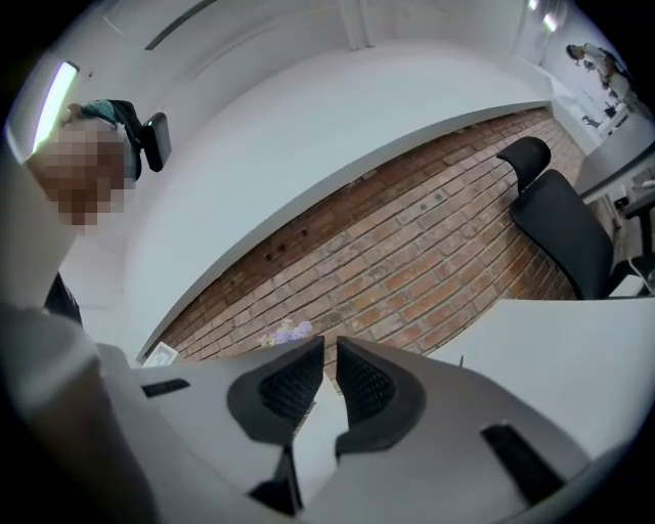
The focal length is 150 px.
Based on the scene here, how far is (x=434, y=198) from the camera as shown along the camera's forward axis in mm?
525

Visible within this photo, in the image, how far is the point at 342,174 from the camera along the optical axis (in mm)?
517

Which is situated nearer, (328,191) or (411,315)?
(411,315)

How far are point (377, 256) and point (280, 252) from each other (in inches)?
15.78

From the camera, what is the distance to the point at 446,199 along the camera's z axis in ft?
1.680

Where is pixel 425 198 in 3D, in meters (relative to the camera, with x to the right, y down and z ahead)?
(0.380, -0.254, 0.535)

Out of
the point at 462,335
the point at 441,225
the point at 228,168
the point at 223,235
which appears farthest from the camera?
the point at 228,168

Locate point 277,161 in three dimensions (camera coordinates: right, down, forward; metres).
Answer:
(-0.218, -0.422, 0.565)

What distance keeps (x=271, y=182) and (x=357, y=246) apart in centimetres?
42.0

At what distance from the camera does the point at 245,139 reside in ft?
2.235

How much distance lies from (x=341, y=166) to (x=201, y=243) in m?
0.716

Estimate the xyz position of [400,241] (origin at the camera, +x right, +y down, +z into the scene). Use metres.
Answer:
(0.260, -0.076, 0.536)

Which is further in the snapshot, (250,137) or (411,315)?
(250,137)

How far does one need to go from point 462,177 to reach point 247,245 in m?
0.973

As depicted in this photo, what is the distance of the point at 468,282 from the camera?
17.47 inches

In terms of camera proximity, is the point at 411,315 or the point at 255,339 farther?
the point at 255,339

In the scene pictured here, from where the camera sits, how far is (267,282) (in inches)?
25.56

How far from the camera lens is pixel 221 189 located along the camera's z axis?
2.102 ft

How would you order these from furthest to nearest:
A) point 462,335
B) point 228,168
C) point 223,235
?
1. point 228,168
2. point 223,235
3. point 462,335

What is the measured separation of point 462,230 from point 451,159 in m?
0.364

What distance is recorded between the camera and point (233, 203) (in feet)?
1.944

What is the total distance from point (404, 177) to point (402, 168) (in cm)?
5.1

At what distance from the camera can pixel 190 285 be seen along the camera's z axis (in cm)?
60.3
